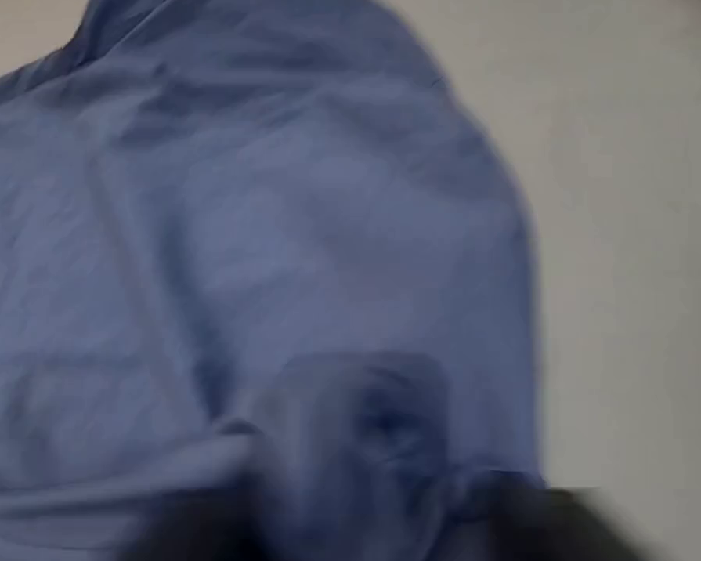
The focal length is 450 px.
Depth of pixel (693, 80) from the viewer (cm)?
27.7
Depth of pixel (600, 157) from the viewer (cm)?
20.8
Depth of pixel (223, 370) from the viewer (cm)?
19.3
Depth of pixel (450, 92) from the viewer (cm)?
22.9
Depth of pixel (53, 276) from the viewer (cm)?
21.7
